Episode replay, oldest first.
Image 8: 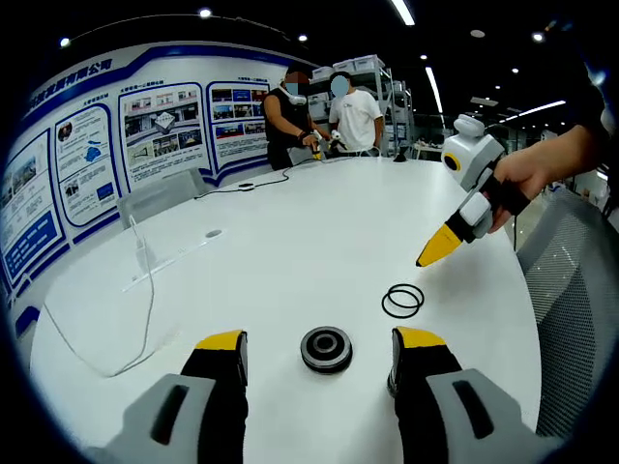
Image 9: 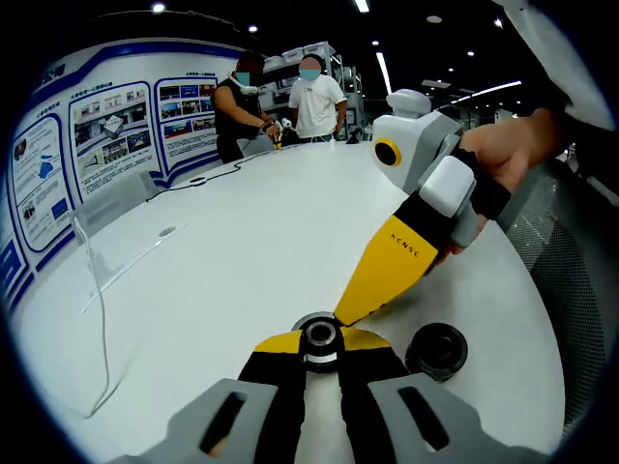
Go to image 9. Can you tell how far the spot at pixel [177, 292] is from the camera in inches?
7.4

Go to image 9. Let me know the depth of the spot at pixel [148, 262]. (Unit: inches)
9.8

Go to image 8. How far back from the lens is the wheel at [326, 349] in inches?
5.7

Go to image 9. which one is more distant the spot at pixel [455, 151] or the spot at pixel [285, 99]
spot at pixel [285, 99]

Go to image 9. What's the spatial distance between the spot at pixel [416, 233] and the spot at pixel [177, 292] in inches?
9.4

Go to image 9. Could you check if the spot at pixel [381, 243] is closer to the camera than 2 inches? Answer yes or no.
no

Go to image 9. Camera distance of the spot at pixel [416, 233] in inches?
3.4

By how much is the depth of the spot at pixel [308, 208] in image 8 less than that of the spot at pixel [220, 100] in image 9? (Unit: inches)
17.8

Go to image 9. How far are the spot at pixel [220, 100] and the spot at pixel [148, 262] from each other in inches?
47.0

